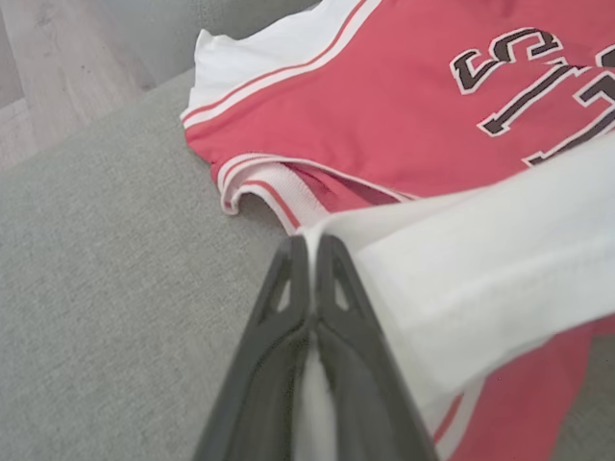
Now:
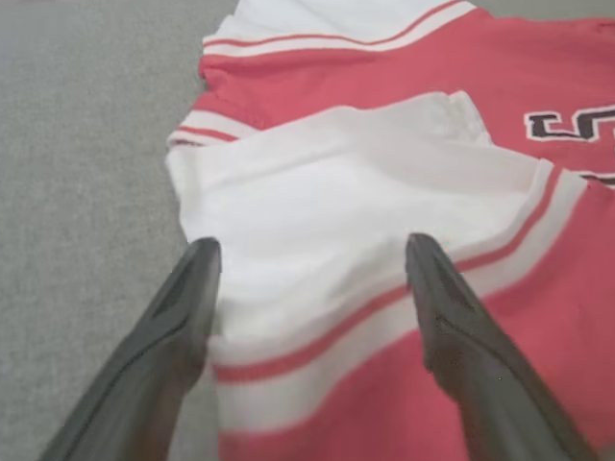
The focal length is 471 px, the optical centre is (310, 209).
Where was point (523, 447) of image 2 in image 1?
on the gripper
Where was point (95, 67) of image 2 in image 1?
[199, 213]
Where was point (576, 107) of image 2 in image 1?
moved
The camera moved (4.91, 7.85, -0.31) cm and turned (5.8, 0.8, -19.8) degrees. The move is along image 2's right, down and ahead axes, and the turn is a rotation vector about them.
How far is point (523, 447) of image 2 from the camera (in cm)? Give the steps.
In image 1: it moves with the camera, so can't triangulate
Depth by eye ≈ 6.1 cm
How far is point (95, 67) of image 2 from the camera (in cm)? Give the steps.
In image 1: (199, 213)
Lens distortion: small
With the camera's turn undone = (199, 213) rotated by (-5.8, -0.8, 19.8) degrees = (189, 221)
Disparity in y = 221 - 67 = 154 px
Pixels from centre = 221 - 209 = 12 px
Depth = (focal length · move down - pixels from centre · move ahead) / disparity = (471 · 7.85 - 12 · (-0.31)) / 154 = (3697.35 - (-3.72)) / 154 = 3701.07 / 154 = 24.0 cm
